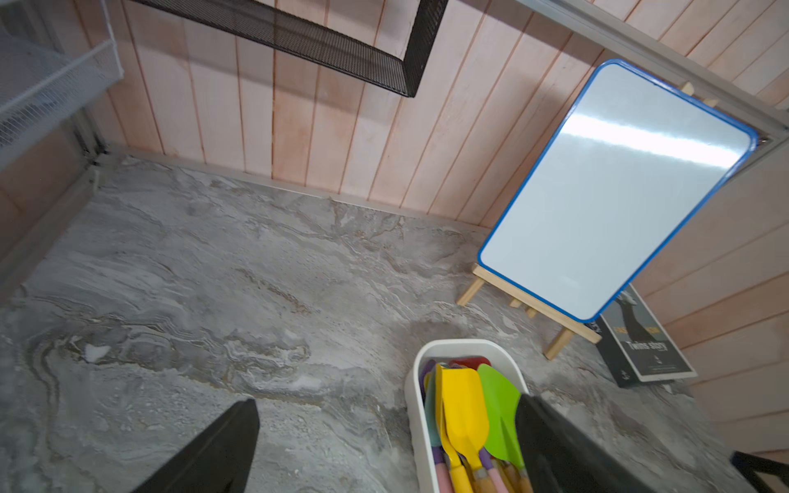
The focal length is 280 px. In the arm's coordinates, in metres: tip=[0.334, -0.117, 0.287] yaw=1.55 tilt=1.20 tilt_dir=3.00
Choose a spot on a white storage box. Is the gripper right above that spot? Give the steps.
White storage box: pixel (442, 350)
Spot straight below the gripper: (310, 476)
Offset right in the image ≈ 0.143 m
Offset up in the image ≈ 0.123 m
Image right, in the arm's axes = (cos(yaw), sin(yaw)) = (cos(1.55), sin(1.55)) = (0.021, 1.000)
Image up, in the arm's axes = (-sin(yaw), cos(yaw)) = (-1.000, 0.021)
Move = offset right × image right + offset up × image up = 0.143 × (0.021, 1.000) + 0.123 × (-1.000, 0.021) = (-0.120, 0.146) m
Target = tip + move = (0.334, -0.117) + (-0.120, 0.146) = (0.214, 0.029) m
Length of the move = √((-0.120)² + 0.146²) = 0.189 m
Lined up (within 0.02 m)? 0.189 ≥ 0.02, so no
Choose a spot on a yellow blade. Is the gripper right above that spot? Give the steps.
Yellow blade: pixel (467, 423)
Spot straight below the gripper: (310, 476)
Offset right in the image ≈ 0.176 m
Offset up in the image ≈ 0.049 m
Image right, in the arm's axes = (cos(yaw), sin(yaw)) = (cos(1.55), sin(1.55)) = (0.021, 1.000)
Image up, in the arm's axes = (-sin(yaw), cos(yaw)) = (-1.000, 0.021)
Move = offset right × image right + offset up × image up = 0.176 × (0.021, 1.000) + 0.049 × (-1.000, 0.021) = (-0.045, 0.177) m
Target = tip + move = (0.334, -0.117) + (-0.045, 0.177) = (0.289, 0.060) m
Length of the move = √((-0.045)² + 0.177²) = 0.183 m
Lined up (within 0.02 m)? 0.183 ≥ 0.02, so no
